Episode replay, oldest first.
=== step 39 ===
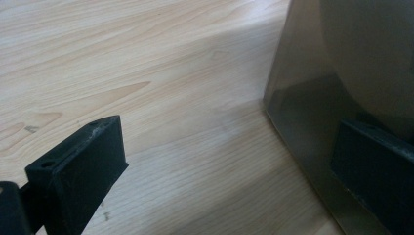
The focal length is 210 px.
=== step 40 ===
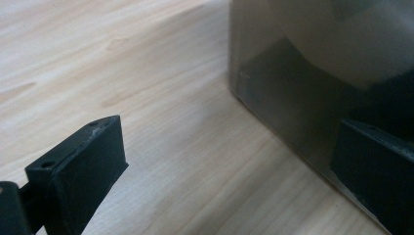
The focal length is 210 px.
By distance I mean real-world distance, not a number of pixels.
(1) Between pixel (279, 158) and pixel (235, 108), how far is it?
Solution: roughly 1.9 inches
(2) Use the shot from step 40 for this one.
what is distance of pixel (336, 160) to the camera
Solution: roughly 3.4 inches
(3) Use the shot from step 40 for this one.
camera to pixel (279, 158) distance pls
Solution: roughly 5.7 inches
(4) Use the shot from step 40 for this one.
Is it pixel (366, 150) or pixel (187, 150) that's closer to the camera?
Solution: pixel (366, 150)
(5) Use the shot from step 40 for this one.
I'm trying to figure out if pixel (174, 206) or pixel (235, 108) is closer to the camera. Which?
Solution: pixel (174, 206)
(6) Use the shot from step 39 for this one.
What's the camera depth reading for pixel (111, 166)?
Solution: roughly 3.3 inches
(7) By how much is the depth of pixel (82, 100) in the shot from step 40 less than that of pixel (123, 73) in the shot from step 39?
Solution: 1.1 inches
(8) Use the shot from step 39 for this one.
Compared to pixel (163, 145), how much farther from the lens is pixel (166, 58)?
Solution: roughly 2.0 inches
